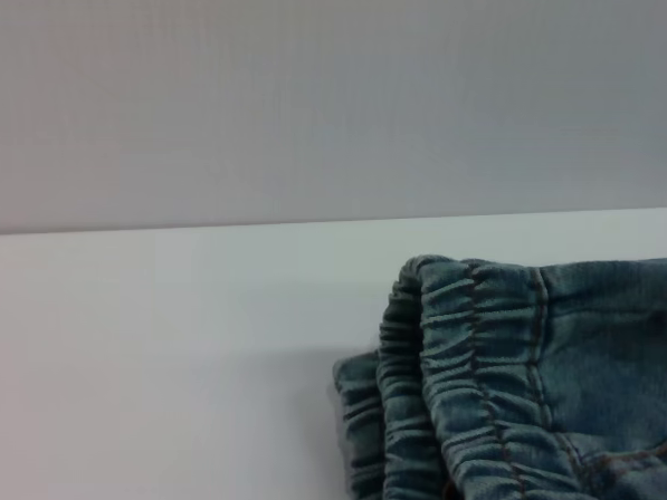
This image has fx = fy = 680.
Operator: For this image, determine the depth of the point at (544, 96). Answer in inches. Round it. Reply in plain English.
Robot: Measured from the camera, the point at (544, 96) is 13 inches away.
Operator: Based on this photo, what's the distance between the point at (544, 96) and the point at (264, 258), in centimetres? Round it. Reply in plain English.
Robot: Straight-line distance, the point at (544, 96) to the point at (264, 258): 16 centimetres.
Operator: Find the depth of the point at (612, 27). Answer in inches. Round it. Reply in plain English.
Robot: The distance from the camera to the point at (612, 27) is 12 inches.
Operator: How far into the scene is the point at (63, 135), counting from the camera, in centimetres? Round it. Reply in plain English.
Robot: The z-distance from the camera to the point at (63, 135) is 31 centimetres.
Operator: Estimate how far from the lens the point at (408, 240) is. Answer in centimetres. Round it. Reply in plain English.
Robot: The point at (408, 240) lies at roughly 36 centimetres from the camera.
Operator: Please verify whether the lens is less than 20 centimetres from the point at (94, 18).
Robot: No
